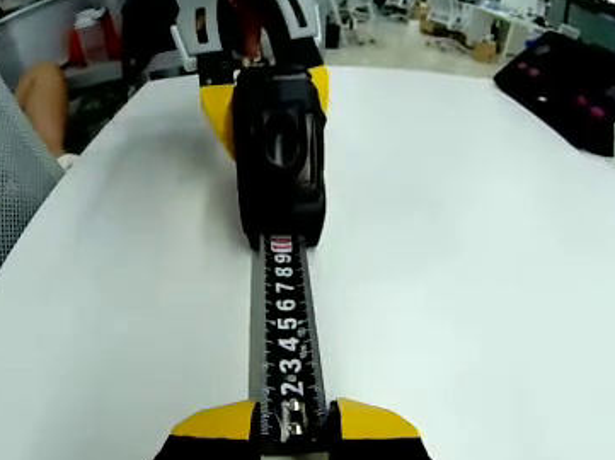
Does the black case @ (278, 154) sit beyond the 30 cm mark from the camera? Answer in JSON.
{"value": false}
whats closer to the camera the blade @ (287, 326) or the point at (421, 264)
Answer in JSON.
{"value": "blade @ (287, 326)"}
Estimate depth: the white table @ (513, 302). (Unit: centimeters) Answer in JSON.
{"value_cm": 17.3}
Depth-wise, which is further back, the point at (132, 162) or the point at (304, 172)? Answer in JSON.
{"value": "point at (132, 162)"}
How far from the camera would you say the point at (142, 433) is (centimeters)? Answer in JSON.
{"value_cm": 11.9}
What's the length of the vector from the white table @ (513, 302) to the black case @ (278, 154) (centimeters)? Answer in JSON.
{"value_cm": 15.1}
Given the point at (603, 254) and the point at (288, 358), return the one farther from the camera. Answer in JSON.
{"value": "point at (603, 254)"}
